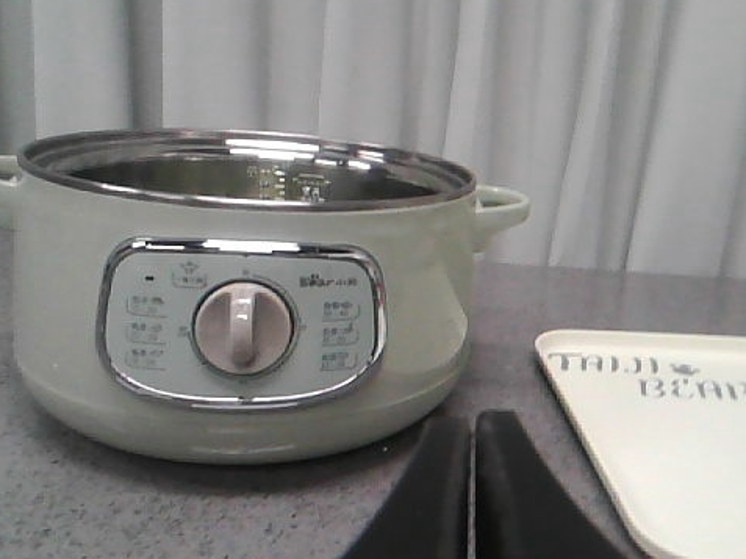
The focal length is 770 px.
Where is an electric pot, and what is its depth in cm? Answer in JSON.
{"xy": [236, 296], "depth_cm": 31.9}
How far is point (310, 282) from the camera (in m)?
0.331
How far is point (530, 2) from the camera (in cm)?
75.2
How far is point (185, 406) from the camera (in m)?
0.332
